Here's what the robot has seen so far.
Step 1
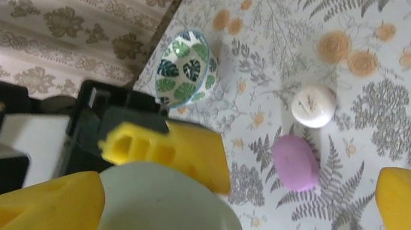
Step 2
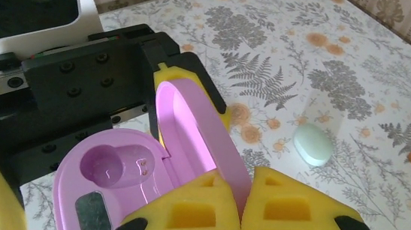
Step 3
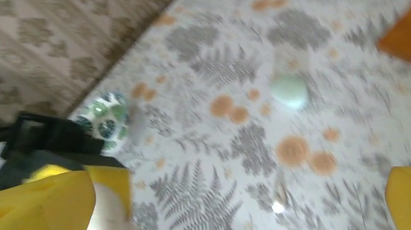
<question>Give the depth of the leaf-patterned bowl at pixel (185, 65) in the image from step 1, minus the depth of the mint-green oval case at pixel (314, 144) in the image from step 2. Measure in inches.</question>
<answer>4 in</answer>
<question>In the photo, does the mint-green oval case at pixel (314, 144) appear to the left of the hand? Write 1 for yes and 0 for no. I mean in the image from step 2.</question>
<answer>0</answer>
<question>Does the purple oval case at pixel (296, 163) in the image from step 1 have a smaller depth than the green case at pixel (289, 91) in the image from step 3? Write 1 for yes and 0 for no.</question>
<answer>1</answer>
